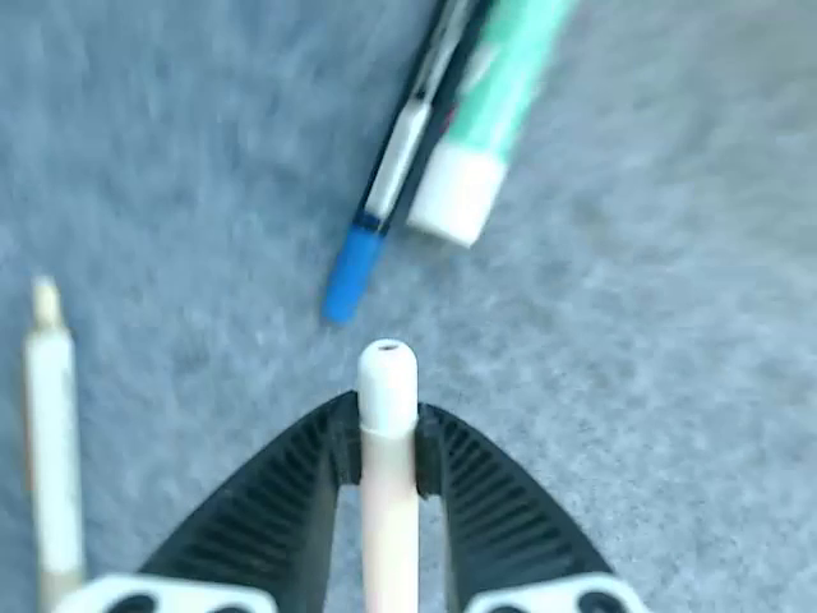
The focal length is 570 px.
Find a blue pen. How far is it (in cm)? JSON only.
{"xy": [359, 254], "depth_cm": 16.0}
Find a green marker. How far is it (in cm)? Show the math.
Position in the image: (466, 171)
Opposite edges: (460, 99), (521, 124)
Apparent span = sqrt((521 - 460)^2 + (124 - 99)^2) = 66 px
Actual span: about 1.8 cm
Depth = focal length * actual span / apparent span = 570 * 1.8 / 66 = 15.5 cm
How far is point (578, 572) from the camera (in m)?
0.08
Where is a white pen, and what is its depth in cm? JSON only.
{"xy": [52, 446], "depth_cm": 15.9}
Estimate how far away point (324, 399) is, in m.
0.17
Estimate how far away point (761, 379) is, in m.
0.18
